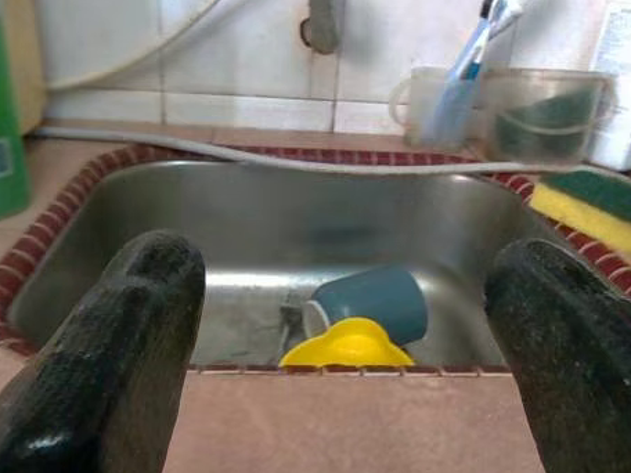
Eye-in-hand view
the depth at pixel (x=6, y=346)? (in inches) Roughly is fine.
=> Its depth is about 10 inches.
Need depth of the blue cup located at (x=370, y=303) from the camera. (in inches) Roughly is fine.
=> It's about 19 inches away.
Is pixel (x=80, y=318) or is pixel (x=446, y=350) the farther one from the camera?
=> I'd go with pixel (x=446, y=350).
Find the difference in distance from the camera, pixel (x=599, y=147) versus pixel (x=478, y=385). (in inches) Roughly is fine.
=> Looks like 12 inches.
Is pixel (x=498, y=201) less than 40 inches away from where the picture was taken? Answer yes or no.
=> yes
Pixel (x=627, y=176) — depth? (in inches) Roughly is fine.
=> That's 23 inches.
